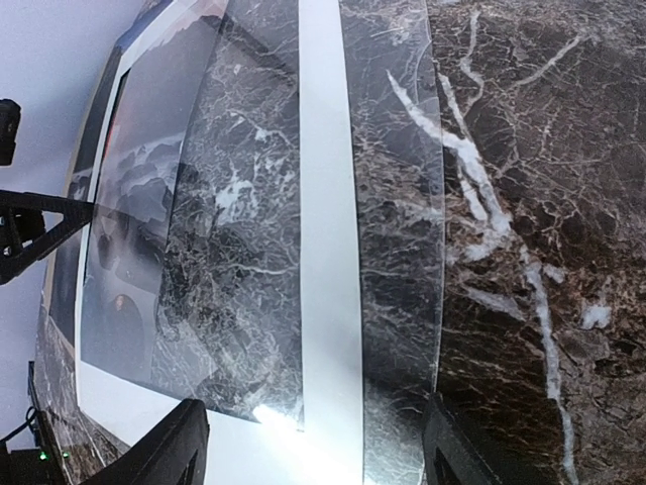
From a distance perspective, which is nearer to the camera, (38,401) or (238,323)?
(238,323)

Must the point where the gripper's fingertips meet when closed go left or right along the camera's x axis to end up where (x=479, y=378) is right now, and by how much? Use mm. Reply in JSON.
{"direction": "right", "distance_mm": 50}

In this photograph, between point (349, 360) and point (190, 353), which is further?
point (190, 353)

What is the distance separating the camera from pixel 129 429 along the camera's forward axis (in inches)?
7.99

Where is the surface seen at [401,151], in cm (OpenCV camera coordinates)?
(3.1, -3.3, 11.8)

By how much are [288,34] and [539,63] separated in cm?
13.0

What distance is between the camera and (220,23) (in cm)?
21.1

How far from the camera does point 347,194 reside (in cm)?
12.8

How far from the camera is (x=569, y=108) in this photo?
0.084 meters

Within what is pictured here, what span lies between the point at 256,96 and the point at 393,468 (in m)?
0.180

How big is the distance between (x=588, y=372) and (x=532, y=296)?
0.095ft

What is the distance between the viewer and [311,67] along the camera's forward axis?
15.1cm

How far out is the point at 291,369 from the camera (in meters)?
0.130

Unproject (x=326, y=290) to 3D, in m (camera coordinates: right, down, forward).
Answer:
(0.005, 0.017, 0.127)

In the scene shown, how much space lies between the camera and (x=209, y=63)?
0.682 ft

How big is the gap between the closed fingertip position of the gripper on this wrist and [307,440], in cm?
3.7

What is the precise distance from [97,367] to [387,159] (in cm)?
28.3

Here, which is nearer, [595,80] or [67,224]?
[595,80]

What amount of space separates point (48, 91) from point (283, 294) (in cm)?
51.1

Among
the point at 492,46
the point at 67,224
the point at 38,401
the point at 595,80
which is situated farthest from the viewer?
the point at 38,401

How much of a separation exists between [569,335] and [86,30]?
0.620 m

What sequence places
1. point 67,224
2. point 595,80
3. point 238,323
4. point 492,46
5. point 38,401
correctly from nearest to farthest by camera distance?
point 595,80 → point 492,46 → point 238,323 → point 67,224 → point 38,401

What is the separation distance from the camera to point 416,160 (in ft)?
0.374

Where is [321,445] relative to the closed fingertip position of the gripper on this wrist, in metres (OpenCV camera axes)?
(0.003, 0.025, 0.023)

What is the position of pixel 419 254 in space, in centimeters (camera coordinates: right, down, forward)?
(3.4, 0.4, 10.9)

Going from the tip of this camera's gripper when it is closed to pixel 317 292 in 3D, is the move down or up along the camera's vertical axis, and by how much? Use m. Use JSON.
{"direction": "up", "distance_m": 0.033}

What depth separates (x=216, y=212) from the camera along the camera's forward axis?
0.566 feet
